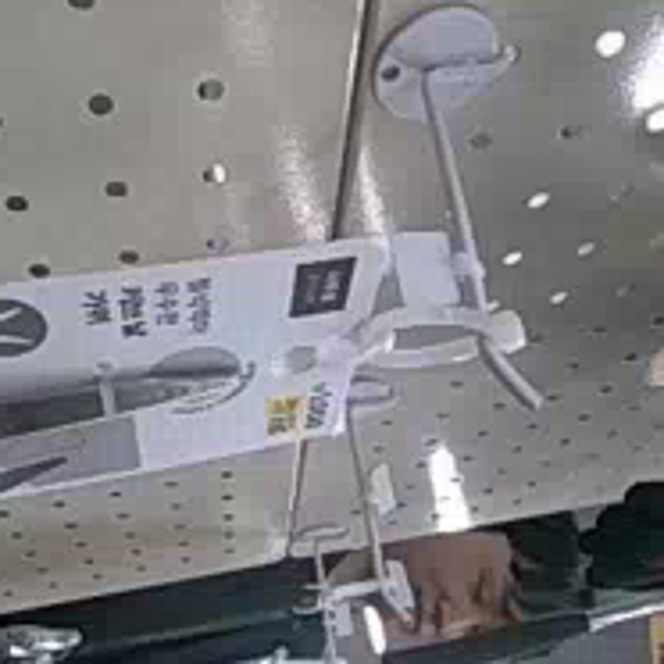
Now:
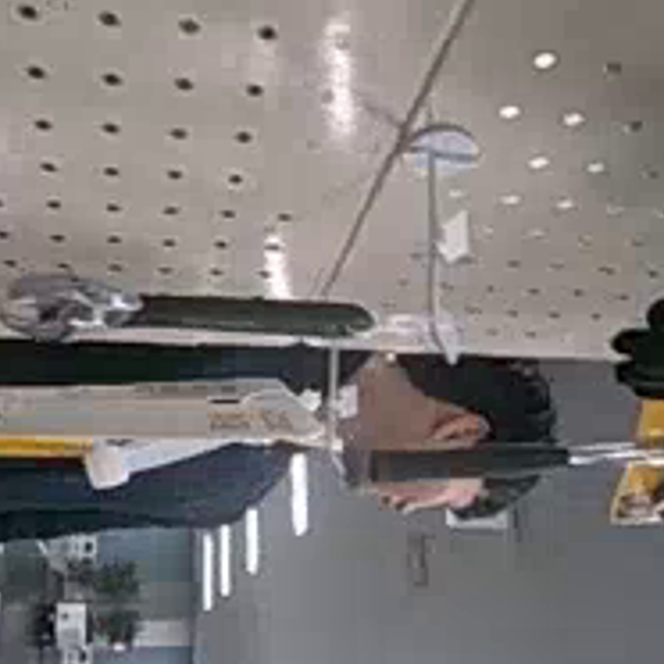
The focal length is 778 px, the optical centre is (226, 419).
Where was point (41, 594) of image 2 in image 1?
out of view
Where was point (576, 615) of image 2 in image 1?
out of view
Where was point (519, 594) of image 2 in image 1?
out of view
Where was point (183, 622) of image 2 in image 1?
out of view
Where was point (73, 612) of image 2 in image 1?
out of view
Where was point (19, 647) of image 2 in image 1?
out of view
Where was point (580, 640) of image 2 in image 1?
out of view
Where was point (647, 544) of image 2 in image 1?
out of view
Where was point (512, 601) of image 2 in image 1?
out of view
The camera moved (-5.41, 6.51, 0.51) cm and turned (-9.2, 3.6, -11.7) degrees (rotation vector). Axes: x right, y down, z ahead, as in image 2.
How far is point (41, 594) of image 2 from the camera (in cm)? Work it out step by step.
Same point in image 1: out of view, so can't triangulate
Estimated depth ~ 744.8 cm
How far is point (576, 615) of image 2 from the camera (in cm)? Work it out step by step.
Same point in image 1: out of view, so can't triangulate
Estimated depth ~ 239.1 cm
